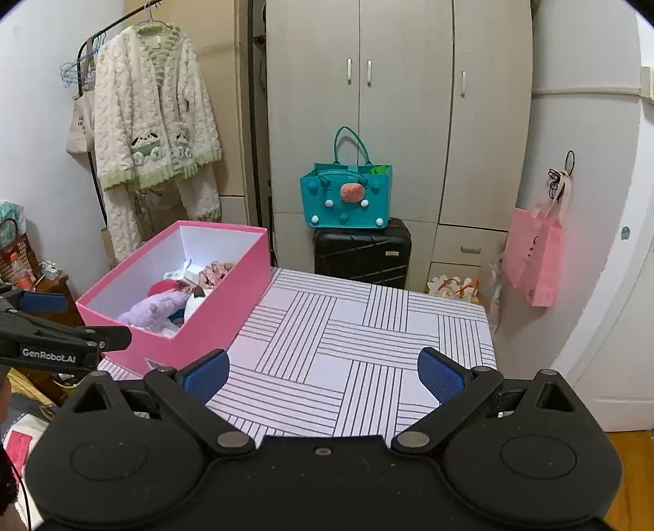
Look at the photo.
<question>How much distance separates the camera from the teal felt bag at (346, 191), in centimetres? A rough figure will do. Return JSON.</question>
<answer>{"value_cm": 93}</answer>
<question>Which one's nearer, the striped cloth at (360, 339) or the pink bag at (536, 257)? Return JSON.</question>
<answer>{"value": "striped cloth"}</answer>
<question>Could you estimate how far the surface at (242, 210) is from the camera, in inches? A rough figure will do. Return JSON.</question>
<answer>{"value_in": 54}</answer>
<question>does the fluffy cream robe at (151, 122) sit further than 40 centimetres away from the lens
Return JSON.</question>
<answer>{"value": true}</answer>
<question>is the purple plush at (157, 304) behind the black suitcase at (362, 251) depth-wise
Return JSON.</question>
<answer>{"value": false}</answer>
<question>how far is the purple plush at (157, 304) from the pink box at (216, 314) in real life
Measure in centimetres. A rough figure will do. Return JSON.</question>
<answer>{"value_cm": 8}</answer>
